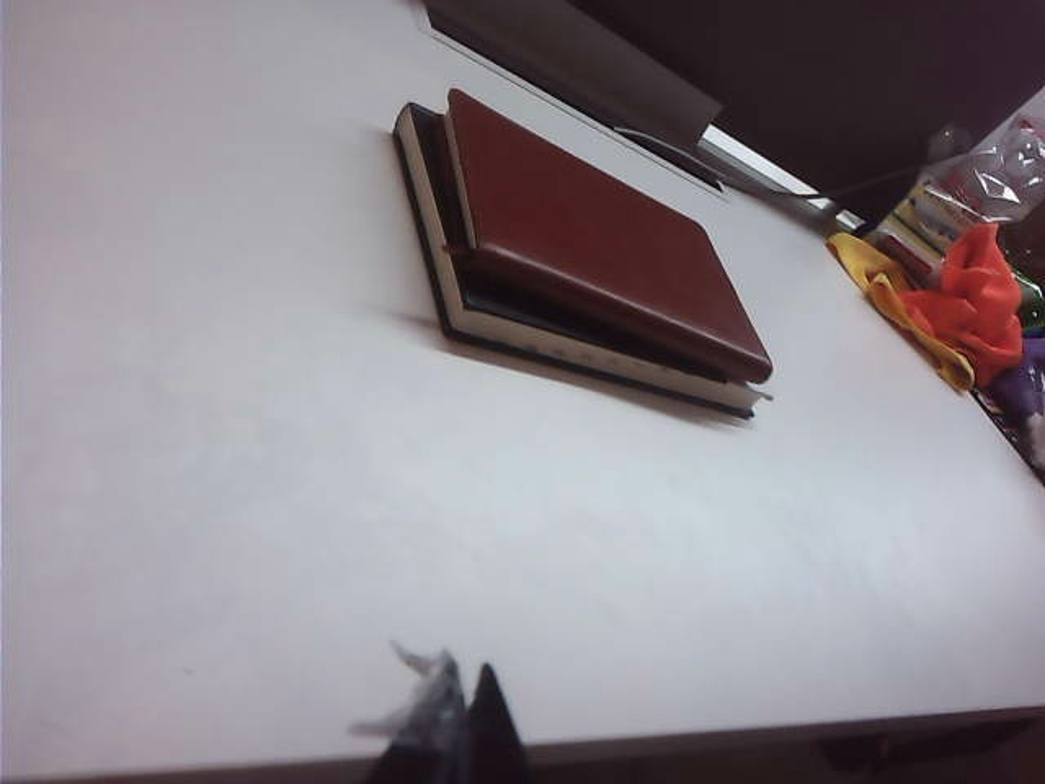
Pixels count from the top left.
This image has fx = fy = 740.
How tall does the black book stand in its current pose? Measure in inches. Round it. 1
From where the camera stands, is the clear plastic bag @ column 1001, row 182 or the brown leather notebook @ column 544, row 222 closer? brown leather notebook
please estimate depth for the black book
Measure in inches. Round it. 14
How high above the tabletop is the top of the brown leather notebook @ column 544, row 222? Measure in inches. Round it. 2
